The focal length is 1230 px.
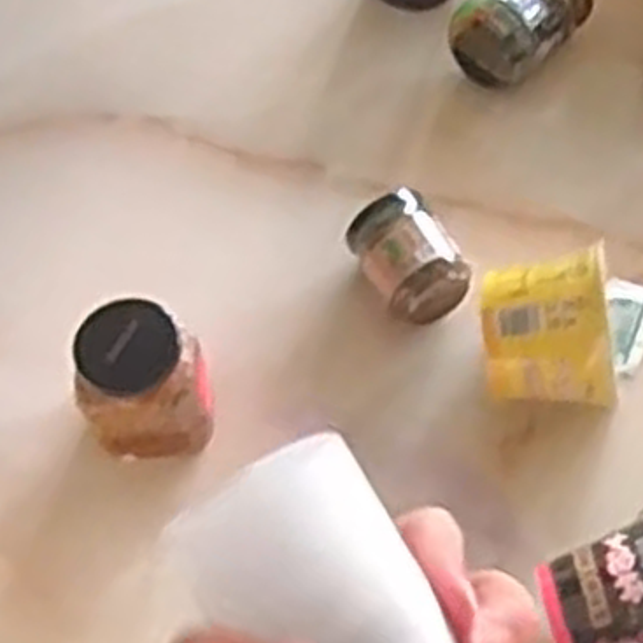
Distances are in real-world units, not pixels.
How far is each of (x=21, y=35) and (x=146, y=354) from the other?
337mm

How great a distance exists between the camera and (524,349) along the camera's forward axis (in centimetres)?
69.9

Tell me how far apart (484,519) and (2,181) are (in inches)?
16.01

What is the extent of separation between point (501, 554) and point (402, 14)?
1.418ft

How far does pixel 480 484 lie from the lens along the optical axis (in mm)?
734

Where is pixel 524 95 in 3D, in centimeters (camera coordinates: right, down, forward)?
(14.6, -16.3, 87.2)

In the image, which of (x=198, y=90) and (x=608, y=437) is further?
(x=198, y=90)

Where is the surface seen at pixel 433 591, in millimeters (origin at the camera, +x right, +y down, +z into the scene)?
(28, 66, 302)

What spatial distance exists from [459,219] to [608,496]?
21.9 centimetres

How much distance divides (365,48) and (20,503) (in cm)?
41.0

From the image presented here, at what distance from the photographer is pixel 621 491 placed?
2.371 feet

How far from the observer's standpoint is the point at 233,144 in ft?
2.922

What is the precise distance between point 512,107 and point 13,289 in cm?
36.4

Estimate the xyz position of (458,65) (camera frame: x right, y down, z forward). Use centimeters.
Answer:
(10.0, -18.6, 88.6)

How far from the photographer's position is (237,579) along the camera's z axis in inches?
11.45

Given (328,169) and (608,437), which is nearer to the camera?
(608,437)

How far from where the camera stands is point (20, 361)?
0.800 meters

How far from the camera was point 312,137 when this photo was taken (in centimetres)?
88.1

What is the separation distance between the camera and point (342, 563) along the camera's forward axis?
0.966 ft

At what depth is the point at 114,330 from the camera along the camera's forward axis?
2.289 feet
